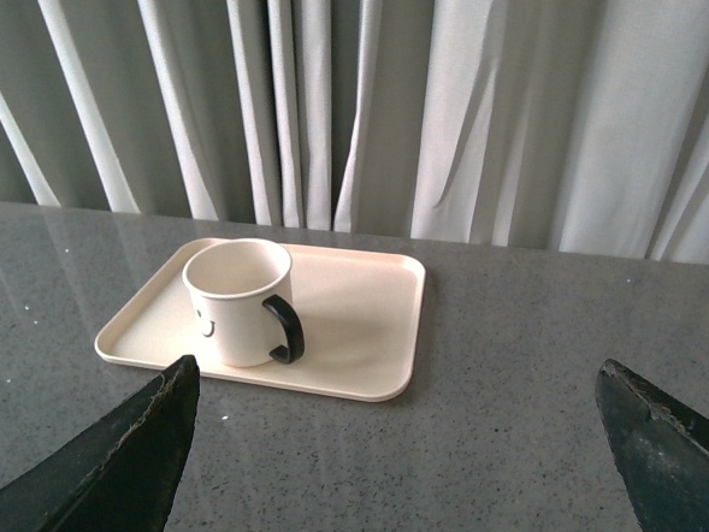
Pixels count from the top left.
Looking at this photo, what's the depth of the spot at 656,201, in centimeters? 52.8 cm
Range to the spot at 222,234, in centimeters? 66.3 cm
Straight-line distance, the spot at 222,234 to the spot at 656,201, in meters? 0.538 m
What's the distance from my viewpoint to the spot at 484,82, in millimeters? 485 mm
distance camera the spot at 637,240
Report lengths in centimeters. 56.4 cm
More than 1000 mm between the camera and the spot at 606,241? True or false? false
